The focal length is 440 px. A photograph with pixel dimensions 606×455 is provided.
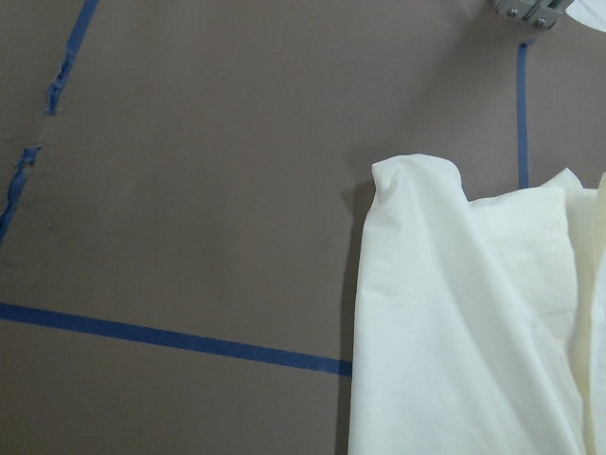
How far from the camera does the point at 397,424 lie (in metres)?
0.297

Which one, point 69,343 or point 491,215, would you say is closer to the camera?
point 69,343

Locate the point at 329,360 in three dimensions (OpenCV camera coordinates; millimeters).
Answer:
(19, 92, 312)

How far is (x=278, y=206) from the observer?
1.114 ft

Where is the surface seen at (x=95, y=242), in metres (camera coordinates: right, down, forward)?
(-0.143, 0.008, 0.302)

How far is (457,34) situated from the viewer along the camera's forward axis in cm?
43.7

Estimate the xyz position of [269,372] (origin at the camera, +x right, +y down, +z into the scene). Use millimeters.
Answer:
(-23, 97, 300)

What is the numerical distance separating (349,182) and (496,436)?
0.710ft

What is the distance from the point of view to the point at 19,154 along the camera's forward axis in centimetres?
31.0

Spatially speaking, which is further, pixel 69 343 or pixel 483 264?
pixel 483 264

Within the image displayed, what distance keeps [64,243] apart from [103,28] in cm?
18.0

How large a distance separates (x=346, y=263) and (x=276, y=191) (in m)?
0.077

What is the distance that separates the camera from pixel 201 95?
0.355 meters

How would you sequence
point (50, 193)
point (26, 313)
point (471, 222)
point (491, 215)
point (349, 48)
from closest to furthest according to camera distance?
point (26, 313)
point (50, 193)
point (471, 222)
point (491, 215)
point (349, 48)

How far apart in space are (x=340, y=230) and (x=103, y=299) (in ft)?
0.578

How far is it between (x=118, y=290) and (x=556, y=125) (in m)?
0.418

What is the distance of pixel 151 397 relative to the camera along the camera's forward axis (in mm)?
280

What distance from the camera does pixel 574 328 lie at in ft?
1.177

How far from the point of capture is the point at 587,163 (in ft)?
1.388

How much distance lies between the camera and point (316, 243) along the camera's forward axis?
0.338 metres

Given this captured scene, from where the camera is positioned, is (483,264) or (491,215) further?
(491,215)

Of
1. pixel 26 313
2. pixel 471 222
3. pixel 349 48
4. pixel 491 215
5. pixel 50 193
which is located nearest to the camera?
pixel 26 313

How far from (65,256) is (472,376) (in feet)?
0.978
